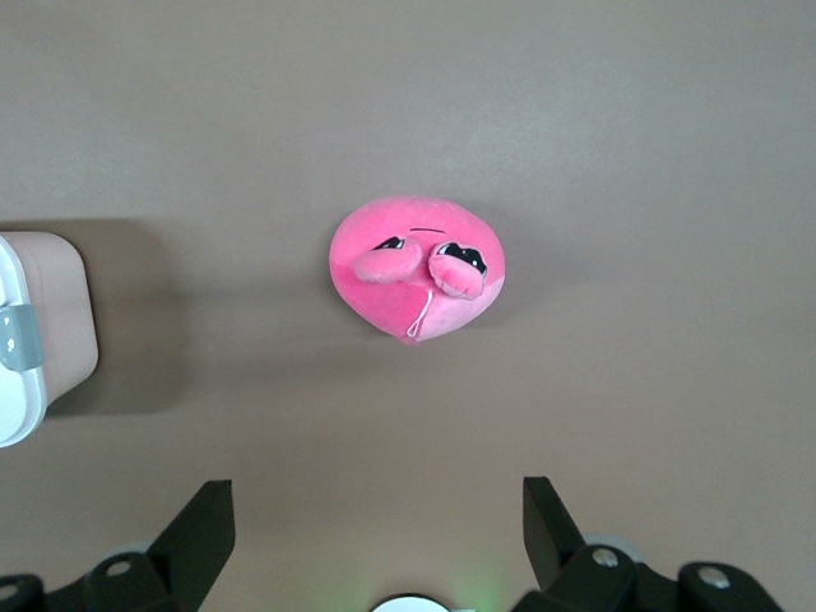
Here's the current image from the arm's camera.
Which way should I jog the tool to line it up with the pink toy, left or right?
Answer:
right
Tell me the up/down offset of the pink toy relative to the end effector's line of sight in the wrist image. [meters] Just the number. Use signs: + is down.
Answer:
-0.068
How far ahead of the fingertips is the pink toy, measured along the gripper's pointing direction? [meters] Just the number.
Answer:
0.270
